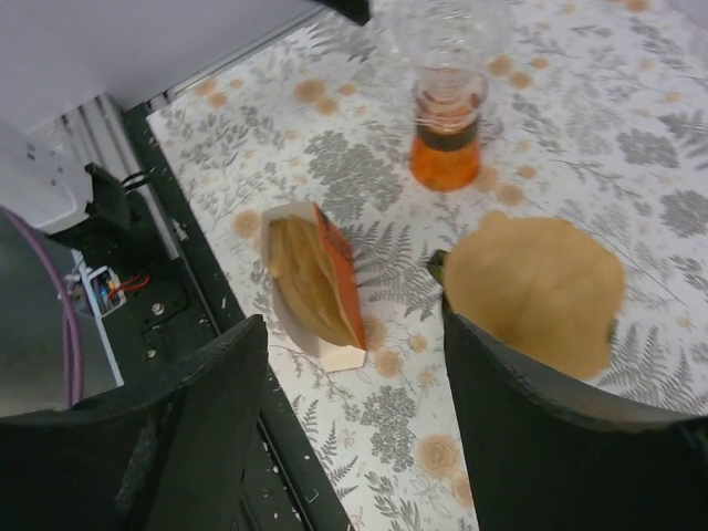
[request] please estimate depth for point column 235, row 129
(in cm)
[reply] The depth of point column 235, row 129 is 62.1 cm.
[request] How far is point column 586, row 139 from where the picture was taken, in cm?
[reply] In this image, the depth of point column 586, row 139 is roughly 53.5 cm.
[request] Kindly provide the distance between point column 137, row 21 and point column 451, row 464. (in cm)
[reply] The distance from point column 137, row 21 to point column 451, row 464 is 72.1 cm.
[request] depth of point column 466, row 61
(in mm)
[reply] From the lens, point column 466, row 61 is about 376 mm away.
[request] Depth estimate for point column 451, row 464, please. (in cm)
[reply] Point column 451, row 464 has a depth from the camera of 43.4 cm.
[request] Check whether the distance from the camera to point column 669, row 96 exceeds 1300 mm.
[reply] no
